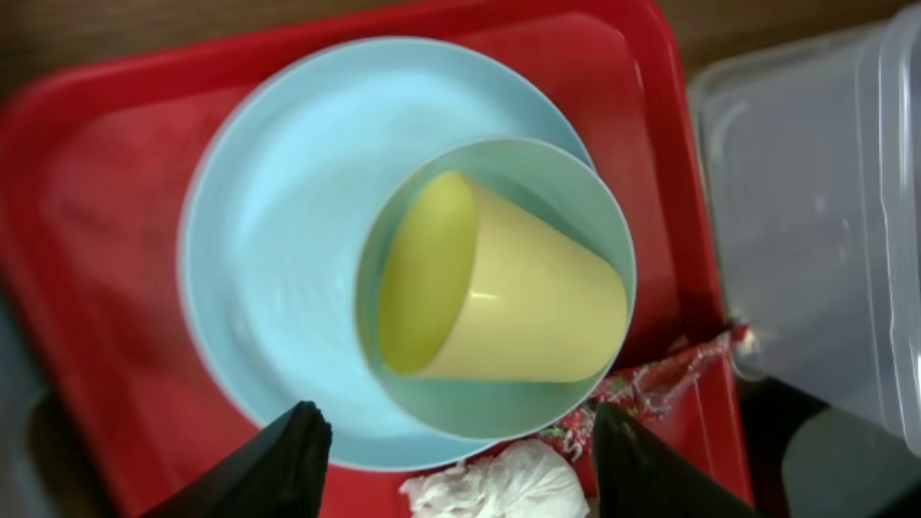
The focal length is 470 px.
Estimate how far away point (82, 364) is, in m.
0.180
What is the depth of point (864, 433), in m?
0.336
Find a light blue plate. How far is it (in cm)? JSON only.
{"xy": [389, 100], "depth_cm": 20.2}
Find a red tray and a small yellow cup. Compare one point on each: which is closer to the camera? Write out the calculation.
Red tray: at (107, 130), depth: about 17.9 cm
Small yellow cup: at (504, 301), depth: about 15.2 cm
Compare the depths: 15.2 < 17.9
Closer: small yellow cup
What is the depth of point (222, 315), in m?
0.189
